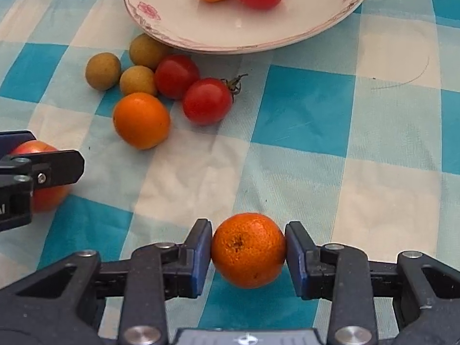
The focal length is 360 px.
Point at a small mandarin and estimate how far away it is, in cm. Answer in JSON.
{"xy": [248, 250], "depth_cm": 12.9}
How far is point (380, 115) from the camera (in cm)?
20.4
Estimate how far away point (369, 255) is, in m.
0.17
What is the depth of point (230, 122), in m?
0.22
